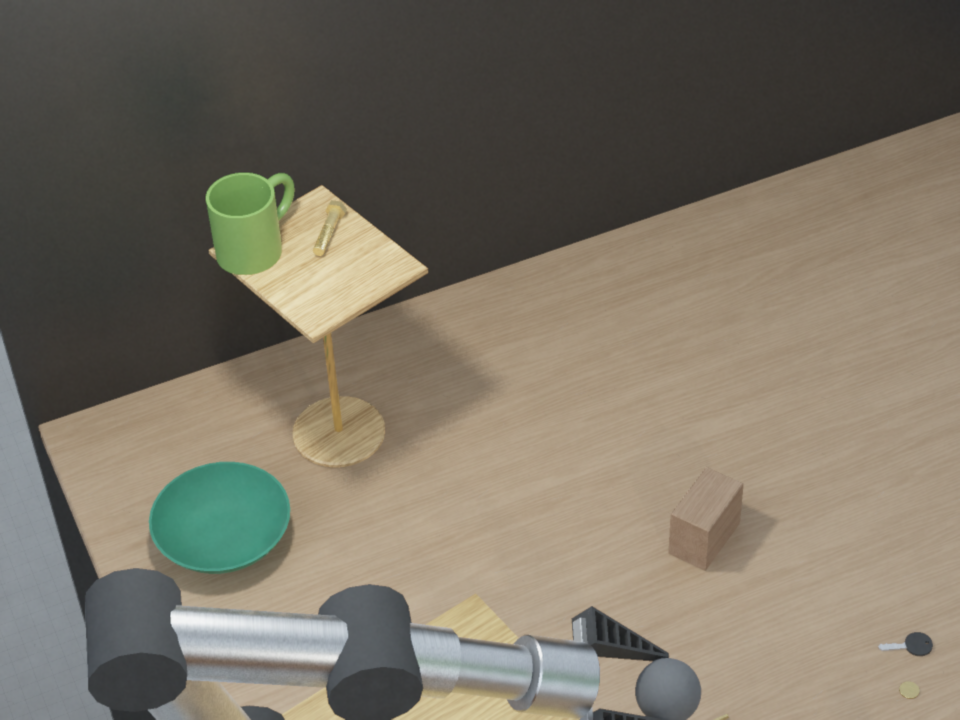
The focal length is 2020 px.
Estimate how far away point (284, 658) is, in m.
1.62
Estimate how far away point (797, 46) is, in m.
2.38
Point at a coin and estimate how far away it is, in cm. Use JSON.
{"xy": [909, 690], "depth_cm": 197.6}
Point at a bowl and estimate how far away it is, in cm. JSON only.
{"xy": [219, 517], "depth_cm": 215.3}
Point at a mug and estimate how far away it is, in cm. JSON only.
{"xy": [247, 221], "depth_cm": 198.0}
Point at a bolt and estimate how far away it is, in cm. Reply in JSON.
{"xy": [329, 225], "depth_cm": 205.7}
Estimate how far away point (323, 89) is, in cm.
211.4
